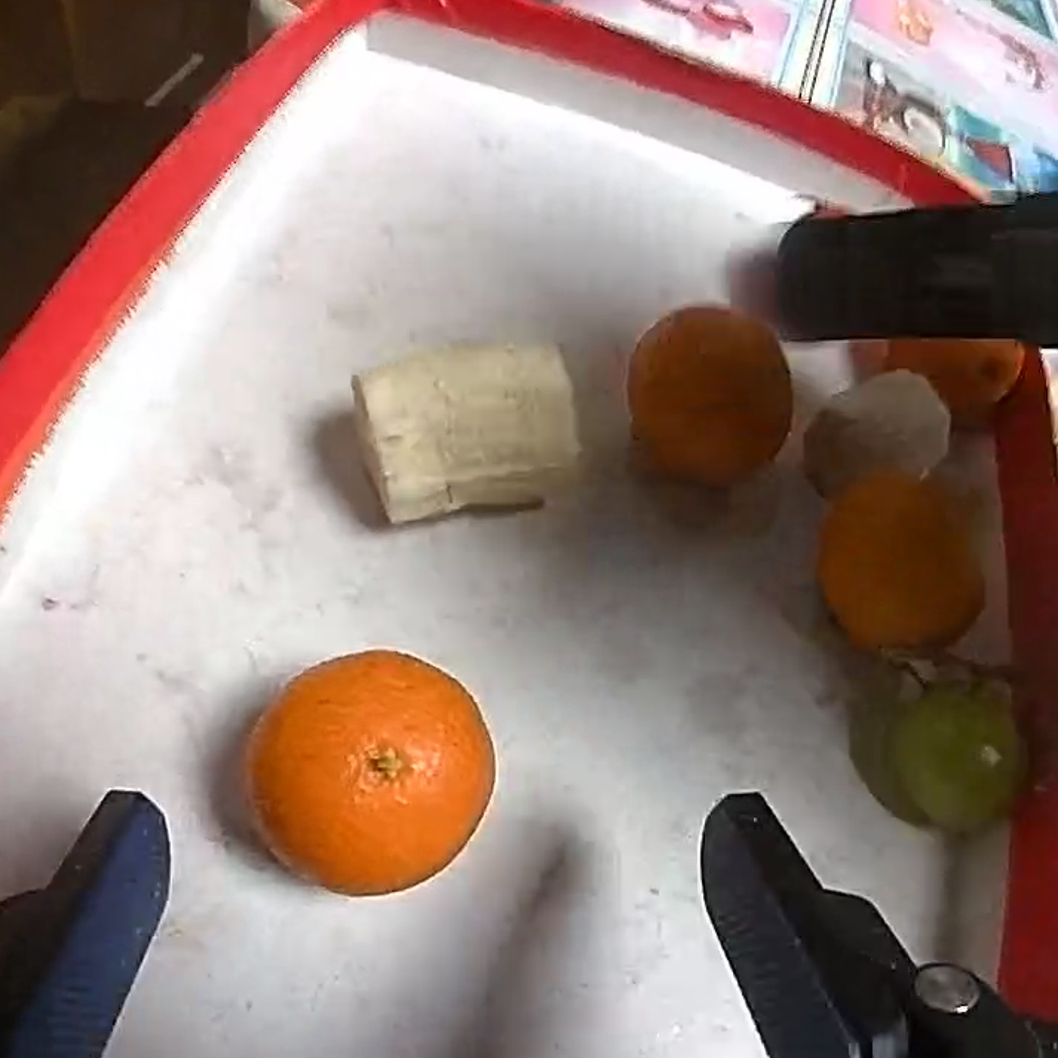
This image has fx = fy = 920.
If a spotlight sweeping sideways lit the green round fruit at (951,741) first and then the orange at (374,754), which way was it moving, left or right?
Left
Horizontally in the camera view, the space between the green round fruit at (951,741) and the orange at (374,754) lies on which side of the orange at (374,754), right or left?
Right
